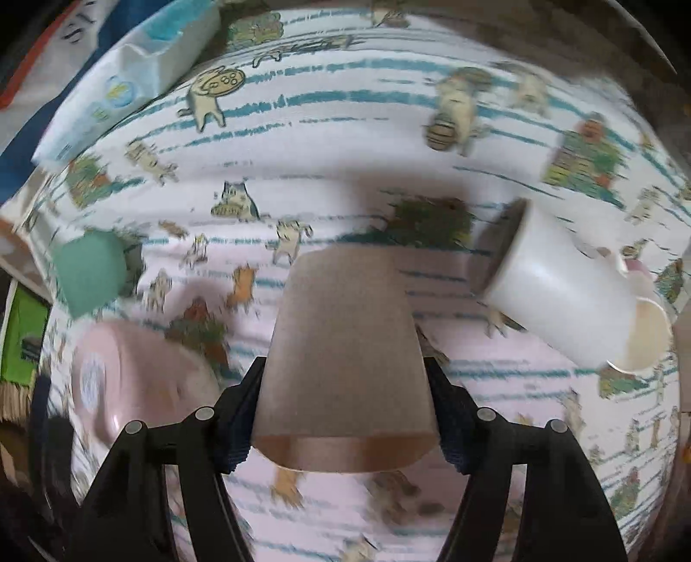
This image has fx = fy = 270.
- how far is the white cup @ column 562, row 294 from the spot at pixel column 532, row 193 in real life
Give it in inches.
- About 2.7 inches.
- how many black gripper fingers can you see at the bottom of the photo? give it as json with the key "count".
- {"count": 2}
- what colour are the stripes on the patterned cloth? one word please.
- teal
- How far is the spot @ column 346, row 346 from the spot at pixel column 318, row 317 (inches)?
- Roughly 0.8 inches in a straight line.
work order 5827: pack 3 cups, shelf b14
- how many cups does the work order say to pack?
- 3 cups
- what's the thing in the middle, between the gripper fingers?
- it's a taupe cup turned on its side or upside down.
